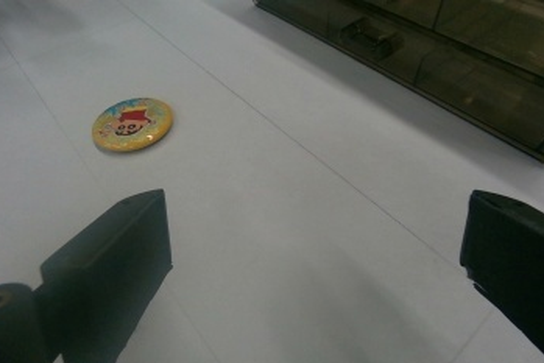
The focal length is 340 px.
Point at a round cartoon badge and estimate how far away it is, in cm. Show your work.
Pixel: (133, 125)
Edge pixels: (92, 135), (172, 115)
Size in the image = √((172 - 92)² + (135 - 115)²) = 82 px
Real size ≈ 4.3 cm
Depth = focal length × real size / size in the image = 340 × 4.3 / 82 = 17.8 cm
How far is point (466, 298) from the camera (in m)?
0.130
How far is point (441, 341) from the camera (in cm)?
12.2
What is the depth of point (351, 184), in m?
0.164
